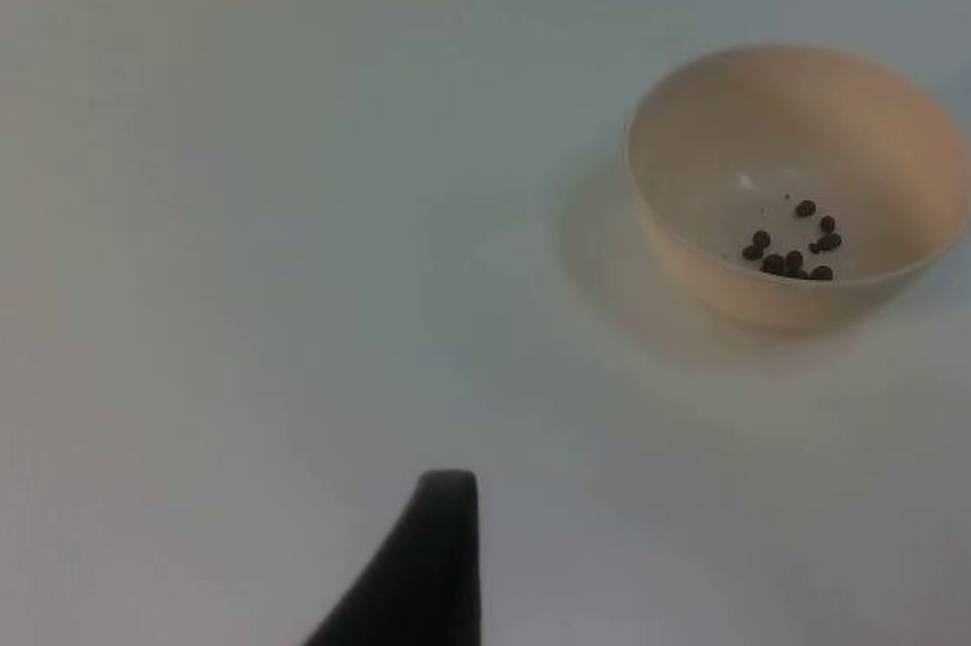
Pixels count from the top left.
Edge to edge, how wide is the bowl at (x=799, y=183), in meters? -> approximately 0.140 meters
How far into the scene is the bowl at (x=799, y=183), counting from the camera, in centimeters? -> approximately 52.8 centimeters
